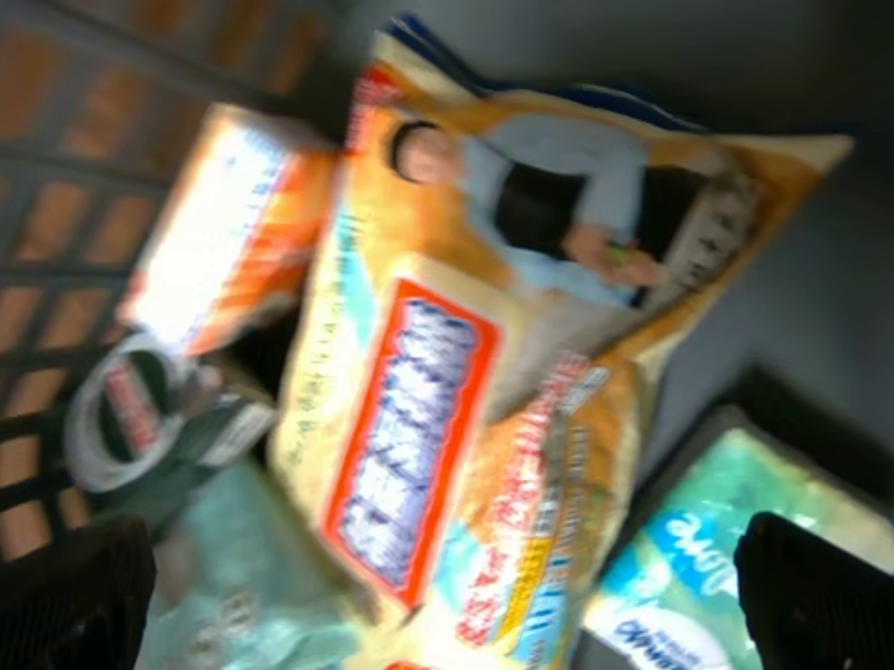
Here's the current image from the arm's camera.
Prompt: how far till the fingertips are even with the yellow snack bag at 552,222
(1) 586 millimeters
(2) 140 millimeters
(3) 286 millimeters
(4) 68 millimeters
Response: (4) 68 millimeters

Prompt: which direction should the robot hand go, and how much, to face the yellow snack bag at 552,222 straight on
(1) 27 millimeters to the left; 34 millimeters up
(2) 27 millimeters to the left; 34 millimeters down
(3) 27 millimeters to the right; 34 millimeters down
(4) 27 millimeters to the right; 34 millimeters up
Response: (4) 27 millimeters to the right; 34 millimeters up

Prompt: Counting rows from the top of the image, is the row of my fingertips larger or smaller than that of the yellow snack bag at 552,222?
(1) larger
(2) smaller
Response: (1) larger

